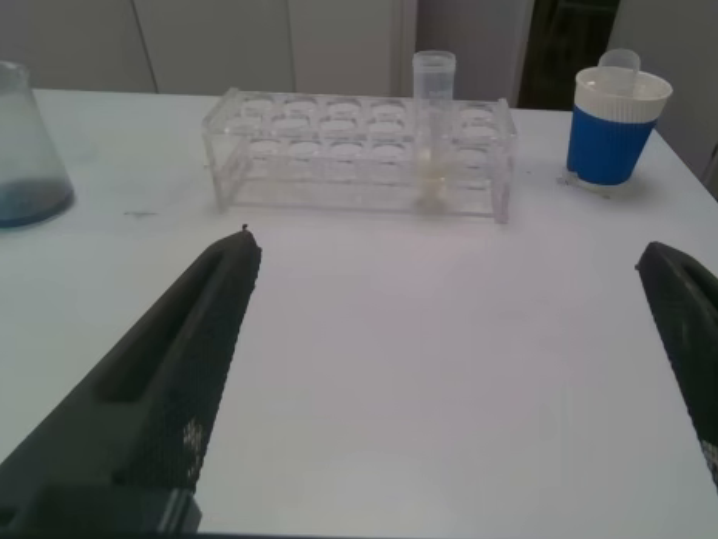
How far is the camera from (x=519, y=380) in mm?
282

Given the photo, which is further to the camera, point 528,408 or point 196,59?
point 196,59

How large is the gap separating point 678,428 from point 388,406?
157 mm

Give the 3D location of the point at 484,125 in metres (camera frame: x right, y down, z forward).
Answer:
(0.103, -0.117, 0.402)

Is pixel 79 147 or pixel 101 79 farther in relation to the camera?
pixel 101 79

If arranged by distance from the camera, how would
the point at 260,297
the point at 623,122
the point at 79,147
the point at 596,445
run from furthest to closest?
the point at 79,147
the point at 623,122
the point at 260,297
the point at 596,445

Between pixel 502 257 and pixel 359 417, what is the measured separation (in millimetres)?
172

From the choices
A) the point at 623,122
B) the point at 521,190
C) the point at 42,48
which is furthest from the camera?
the point at 42,48

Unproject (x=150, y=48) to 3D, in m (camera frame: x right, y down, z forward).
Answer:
(-0.557, -0.595, 1.410)

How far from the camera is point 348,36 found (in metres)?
1.143

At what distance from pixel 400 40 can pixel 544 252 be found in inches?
32.35

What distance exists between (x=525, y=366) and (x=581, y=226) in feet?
0.545

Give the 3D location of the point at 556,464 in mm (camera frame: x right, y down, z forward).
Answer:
(99, 98, 241)

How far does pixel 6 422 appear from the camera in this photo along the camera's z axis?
27.8 cm

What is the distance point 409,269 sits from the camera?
1.189 feet

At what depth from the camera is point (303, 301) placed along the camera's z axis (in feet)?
1.117

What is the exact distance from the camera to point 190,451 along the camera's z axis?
89 millimetres

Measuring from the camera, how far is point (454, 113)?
1.318ft

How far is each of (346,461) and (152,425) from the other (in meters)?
0.190

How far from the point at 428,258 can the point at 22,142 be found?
1.016ft

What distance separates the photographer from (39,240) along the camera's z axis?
1.333 ft

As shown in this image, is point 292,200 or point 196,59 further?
point 196,59

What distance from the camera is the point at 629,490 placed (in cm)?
22.9
